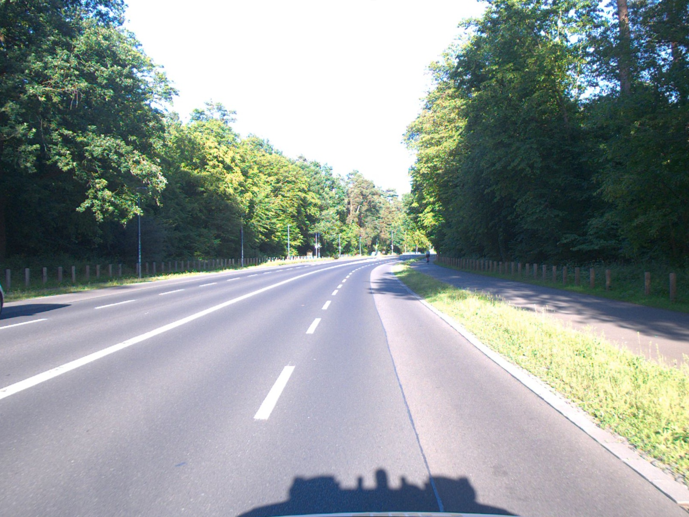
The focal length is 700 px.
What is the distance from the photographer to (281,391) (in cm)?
759

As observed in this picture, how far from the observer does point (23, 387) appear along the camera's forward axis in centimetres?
785

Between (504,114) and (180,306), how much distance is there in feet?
69.7

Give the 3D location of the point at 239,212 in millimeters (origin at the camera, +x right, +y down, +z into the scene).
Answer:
(-11353, -4725, 75768)

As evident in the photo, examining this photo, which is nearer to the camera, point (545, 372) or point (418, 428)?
point (418, 428)

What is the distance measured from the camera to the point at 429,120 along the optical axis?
54657 mm

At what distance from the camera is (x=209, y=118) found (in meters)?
79.9

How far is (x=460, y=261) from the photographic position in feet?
192

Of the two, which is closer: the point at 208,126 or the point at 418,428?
the point at 418,428

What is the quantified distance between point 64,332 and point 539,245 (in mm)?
29416

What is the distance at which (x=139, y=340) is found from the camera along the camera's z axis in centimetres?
1201

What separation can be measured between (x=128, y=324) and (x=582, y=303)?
11843 millimetres

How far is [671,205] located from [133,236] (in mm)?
37703

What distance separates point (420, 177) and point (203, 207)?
24.8m

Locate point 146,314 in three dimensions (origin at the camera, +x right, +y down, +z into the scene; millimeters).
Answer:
(-4623, 1250, 16405)

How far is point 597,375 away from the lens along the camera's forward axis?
8.14 meters

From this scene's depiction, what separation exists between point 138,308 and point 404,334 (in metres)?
7.99

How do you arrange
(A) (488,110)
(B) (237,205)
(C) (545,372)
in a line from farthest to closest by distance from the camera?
(B) (237,205) → (A) (488,110) → (C) (545,372)

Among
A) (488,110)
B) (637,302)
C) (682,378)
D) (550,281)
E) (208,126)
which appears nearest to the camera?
(682,378)

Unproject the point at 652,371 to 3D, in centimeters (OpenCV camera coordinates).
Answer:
(362, 126, 807)

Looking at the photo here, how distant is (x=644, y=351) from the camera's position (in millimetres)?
9310

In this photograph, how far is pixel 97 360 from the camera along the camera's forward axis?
978cm
